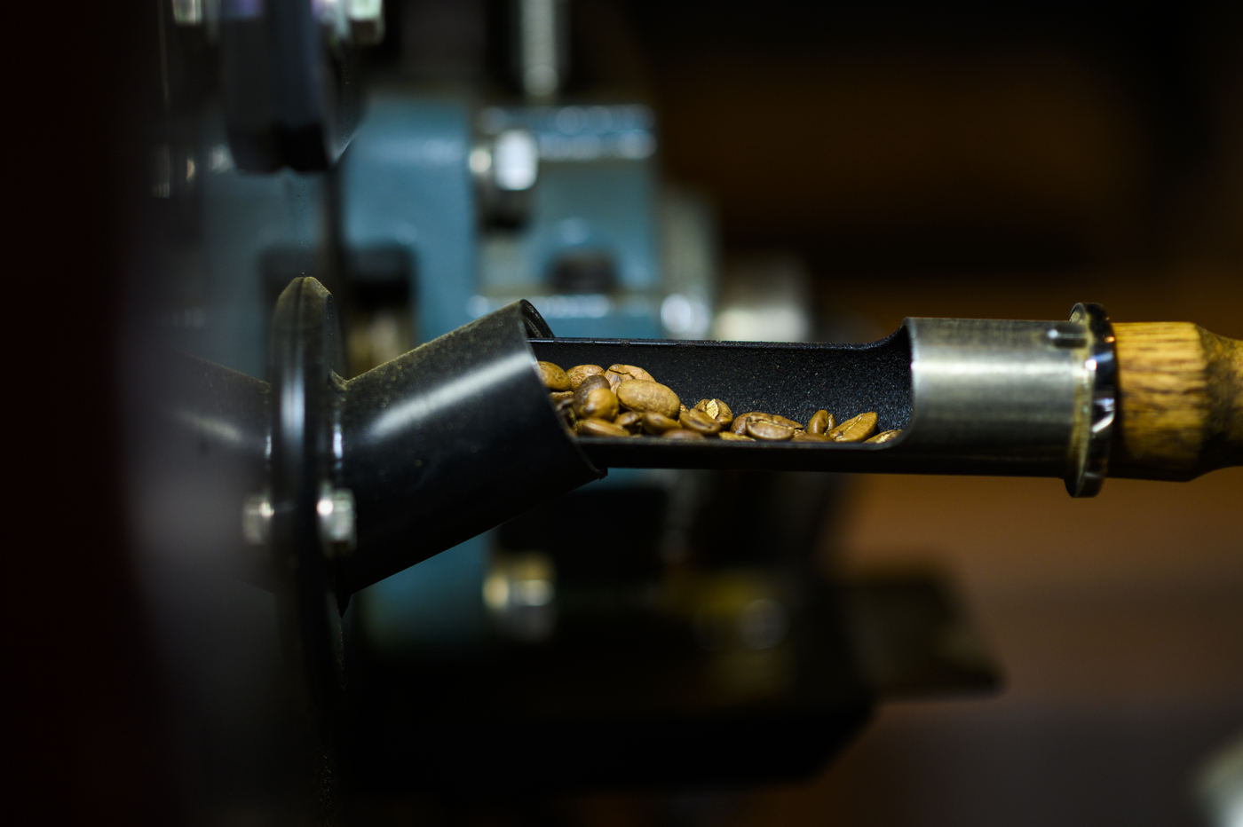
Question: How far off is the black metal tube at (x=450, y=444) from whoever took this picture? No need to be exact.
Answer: The black metal tube at (x=450, y=444) sits about 0.24 metres away.

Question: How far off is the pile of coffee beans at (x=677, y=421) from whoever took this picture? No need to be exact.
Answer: The pile of coffee beans at (x=677, y=421) sits about 0.25 metres away.

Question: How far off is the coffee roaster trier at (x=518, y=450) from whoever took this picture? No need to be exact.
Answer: The coffee roaster trier at (x=518, y=450) sits about 0.24 metres away.

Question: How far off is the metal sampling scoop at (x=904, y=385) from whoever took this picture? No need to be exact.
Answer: The metal sampling scoop at (x=904, y=385) sits about 0.25 metres away.

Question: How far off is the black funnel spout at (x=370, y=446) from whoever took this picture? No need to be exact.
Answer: The black funnel spout at (x=370, y=446) sits about 0.24 metres away.

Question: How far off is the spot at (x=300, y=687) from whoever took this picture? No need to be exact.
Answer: The spot at (x=300, y=687) sits about 0.25 metres away.

